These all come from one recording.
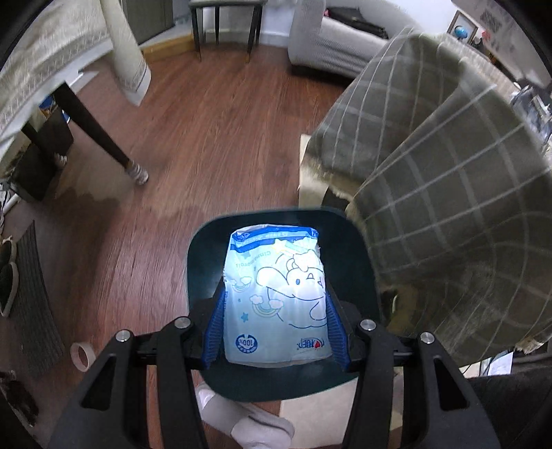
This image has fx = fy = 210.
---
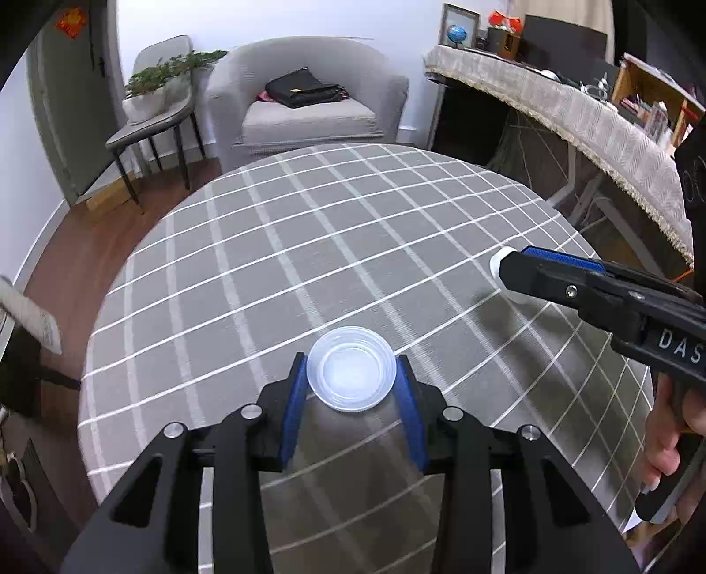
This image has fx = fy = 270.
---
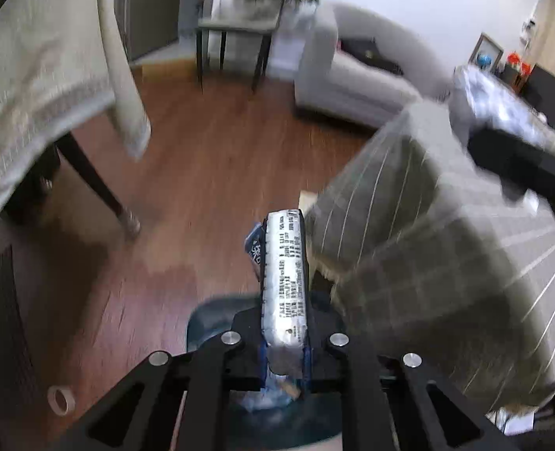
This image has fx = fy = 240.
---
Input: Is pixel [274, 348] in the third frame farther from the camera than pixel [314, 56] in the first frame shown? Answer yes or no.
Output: No.
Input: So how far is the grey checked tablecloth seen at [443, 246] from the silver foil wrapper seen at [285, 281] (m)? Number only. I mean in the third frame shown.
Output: 0.138
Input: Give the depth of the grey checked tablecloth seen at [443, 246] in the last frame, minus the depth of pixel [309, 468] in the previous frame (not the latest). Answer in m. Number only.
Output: 0.050
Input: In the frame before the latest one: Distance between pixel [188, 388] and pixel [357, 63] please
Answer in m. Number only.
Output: 1.233
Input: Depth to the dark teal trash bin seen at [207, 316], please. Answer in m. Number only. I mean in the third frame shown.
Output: 0.305
